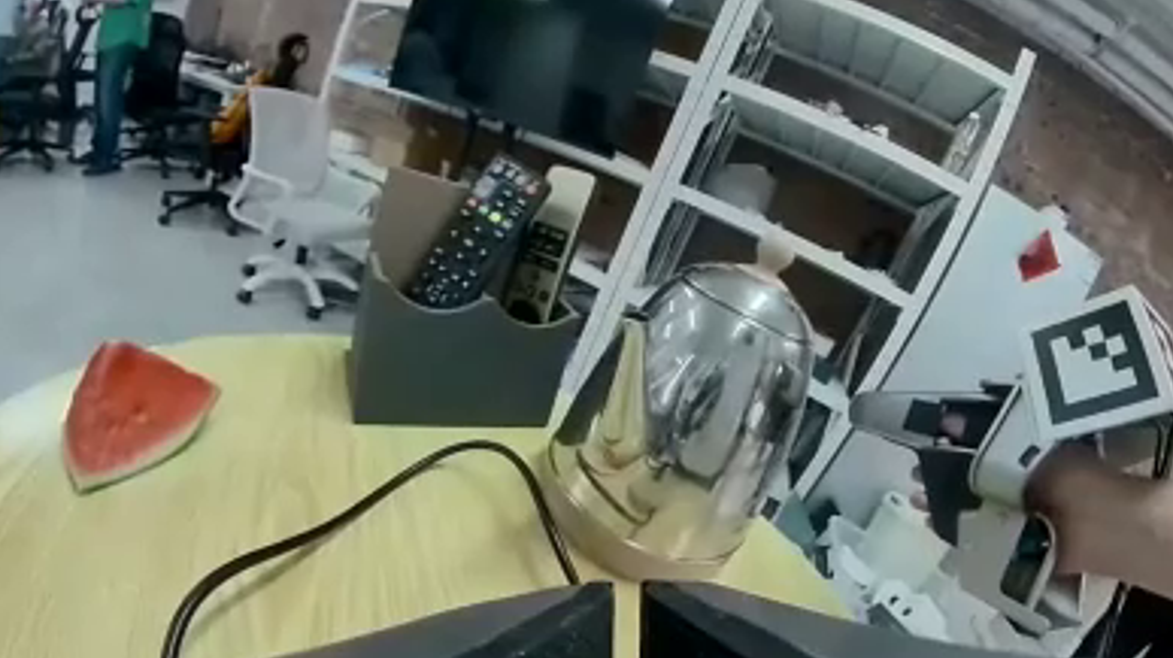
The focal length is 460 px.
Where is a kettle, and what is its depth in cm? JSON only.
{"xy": [665, 456], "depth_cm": 25.2}
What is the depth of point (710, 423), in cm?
25.3
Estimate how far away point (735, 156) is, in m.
2.06
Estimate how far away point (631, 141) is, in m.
2.19
